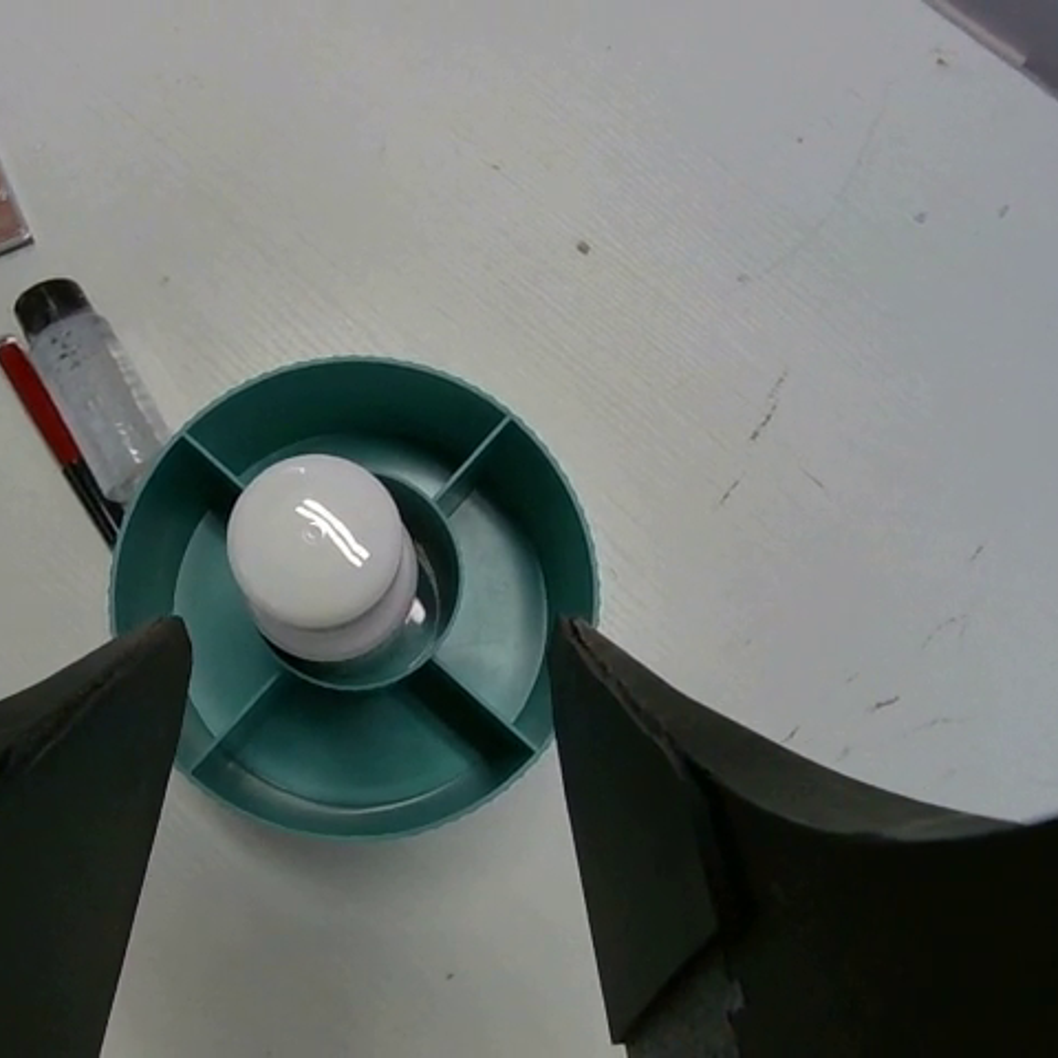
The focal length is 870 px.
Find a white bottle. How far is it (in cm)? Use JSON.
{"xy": [111, 417], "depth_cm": 33.6}
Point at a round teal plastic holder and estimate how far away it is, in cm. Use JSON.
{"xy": [386, 743], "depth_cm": 32.0}
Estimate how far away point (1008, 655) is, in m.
0.359
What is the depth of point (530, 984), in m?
0.329
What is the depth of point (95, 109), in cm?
39.5
